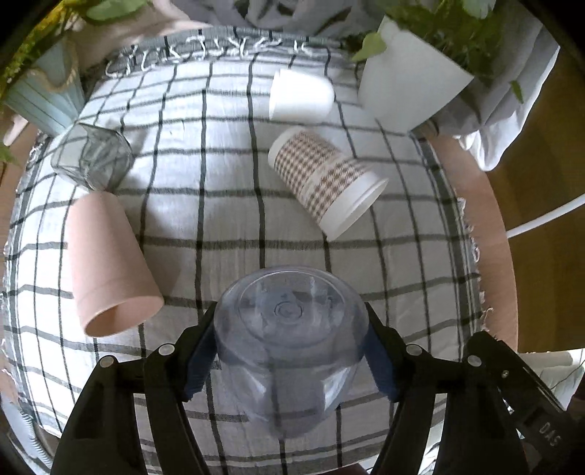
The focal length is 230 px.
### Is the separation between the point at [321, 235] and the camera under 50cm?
Yep.

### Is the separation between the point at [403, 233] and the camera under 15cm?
Nope.

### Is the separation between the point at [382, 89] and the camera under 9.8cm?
Nope.

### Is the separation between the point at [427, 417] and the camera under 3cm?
Nope.

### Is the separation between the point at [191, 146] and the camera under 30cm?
Yep.

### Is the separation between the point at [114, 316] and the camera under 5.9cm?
Nope.

